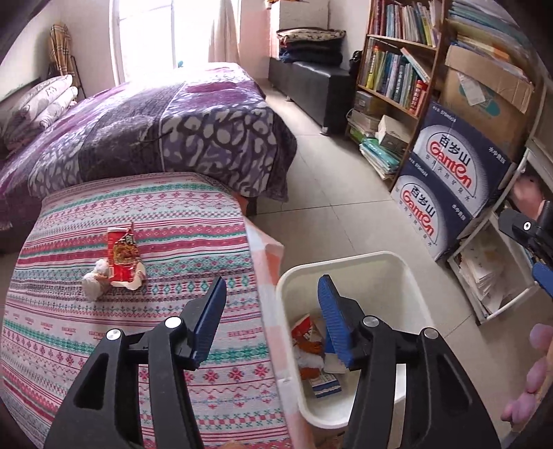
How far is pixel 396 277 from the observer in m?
0.307

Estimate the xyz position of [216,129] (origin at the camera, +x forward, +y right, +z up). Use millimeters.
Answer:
(434, -126, 226)

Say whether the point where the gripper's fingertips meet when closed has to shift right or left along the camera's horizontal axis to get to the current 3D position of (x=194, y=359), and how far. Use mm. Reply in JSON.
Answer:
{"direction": "left", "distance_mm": 27}

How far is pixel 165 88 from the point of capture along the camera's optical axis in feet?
2.112

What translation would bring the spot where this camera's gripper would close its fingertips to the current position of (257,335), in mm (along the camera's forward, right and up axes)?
(90, -17, -86)

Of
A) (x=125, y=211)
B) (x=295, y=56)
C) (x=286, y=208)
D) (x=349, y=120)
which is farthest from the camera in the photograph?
(x=295, y=56)

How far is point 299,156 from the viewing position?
96.3 cm

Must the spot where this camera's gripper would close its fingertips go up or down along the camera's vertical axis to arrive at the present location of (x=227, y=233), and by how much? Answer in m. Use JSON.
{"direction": "up", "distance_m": 0.028}

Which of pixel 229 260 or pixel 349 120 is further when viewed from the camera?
pixel 349 120

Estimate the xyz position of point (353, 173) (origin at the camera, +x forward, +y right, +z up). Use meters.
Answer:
(0.910, 0.372, 0.256)

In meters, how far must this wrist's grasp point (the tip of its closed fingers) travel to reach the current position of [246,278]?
0.144

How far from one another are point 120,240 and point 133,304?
8.8 centimetres

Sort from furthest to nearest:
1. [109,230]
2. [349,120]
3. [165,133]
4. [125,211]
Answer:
[349,120] → [165,133] → [125,211] → [109,230]

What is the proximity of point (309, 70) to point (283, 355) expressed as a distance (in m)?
1.386

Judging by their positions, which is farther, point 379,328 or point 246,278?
point 246,278

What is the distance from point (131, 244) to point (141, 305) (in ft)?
0.280

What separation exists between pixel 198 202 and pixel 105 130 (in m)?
0.395

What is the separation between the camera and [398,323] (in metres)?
0.297

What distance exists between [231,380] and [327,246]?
513 millimetres

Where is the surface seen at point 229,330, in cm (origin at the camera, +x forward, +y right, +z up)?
(22.4, -5.0, -11.7)

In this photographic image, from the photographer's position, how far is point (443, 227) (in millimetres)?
558

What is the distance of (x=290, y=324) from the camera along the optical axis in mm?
426

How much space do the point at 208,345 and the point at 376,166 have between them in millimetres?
967

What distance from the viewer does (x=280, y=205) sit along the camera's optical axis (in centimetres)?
73.9

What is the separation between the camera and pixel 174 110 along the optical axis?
44.9 centimetres

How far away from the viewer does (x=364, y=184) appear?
33.91 inches

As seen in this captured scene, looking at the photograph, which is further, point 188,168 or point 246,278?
point 188,168
